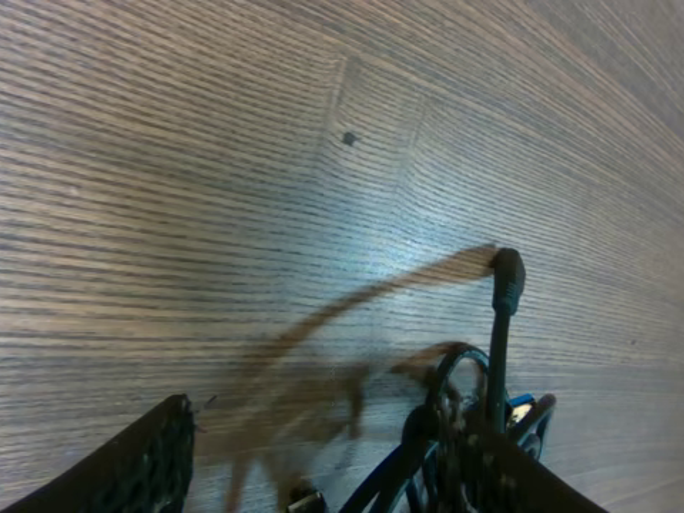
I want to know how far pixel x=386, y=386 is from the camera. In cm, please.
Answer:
19.0
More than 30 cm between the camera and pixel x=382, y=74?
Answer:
No
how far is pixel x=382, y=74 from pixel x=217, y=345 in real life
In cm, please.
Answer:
10.3
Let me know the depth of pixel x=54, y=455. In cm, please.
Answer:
12.0
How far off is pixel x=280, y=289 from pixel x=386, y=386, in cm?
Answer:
7.0
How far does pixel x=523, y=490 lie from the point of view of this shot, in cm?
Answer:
6.1
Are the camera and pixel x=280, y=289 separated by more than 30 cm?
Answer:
No
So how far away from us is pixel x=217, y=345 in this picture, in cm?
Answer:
14.1
